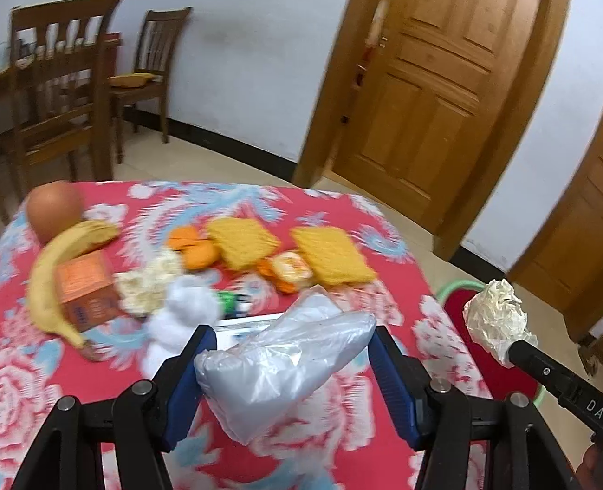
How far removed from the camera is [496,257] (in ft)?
4.310

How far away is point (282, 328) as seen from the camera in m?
0.101

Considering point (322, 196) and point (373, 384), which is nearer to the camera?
point (373, 384)

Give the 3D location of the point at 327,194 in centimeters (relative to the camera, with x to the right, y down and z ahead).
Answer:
(4.4, -8.4, 47.1)

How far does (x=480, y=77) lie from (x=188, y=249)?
1589mm

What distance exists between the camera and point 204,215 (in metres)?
0.345

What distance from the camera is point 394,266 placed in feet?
1.210

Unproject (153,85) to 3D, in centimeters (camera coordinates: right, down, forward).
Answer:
(-85.5, -94.8, 132.1)

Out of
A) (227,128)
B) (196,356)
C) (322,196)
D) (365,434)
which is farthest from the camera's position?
(227,128)

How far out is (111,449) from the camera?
0.128 meters

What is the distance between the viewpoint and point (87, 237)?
23.0 cm

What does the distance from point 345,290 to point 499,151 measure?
124.3cm

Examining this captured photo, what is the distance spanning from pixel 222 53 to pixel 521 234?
1906mm

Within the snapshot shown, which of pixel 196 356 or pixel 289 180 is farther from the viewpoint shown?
pixel 289 180

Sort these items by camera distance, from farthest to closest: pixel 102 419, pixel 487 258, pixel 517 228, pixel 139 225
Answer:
pixel 487 258 → pixel 517 228 → pixel 139 225 → pixel 102 419

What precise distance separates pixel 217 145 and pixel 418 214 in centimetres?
131.0

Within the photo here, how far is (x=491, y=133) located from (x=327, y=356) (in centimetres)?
157.4

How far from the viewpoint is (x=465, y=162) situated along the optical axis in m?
1.330

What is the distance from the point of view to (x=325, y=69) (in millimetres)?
1199

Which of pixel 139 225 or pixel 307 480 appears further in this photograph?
pixel 139 225

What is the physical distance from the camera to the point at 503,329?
0.534 feet

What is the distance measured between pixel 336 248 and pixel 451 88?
1.450 m

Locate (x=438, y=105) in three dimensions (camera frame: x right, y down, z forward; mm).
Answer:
(746, -765, 1298)
